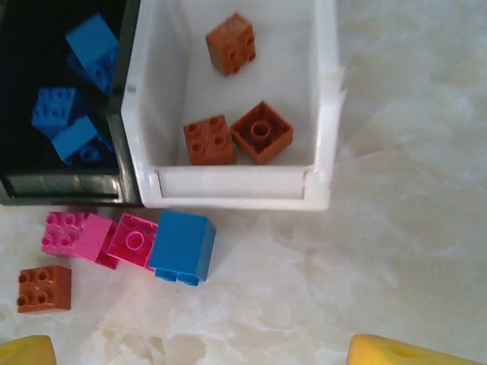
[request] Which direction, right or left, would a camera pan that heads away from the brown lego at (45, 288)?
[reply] right
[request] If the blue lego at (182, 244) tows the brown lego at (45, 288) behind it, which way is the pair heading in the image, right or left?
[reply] right
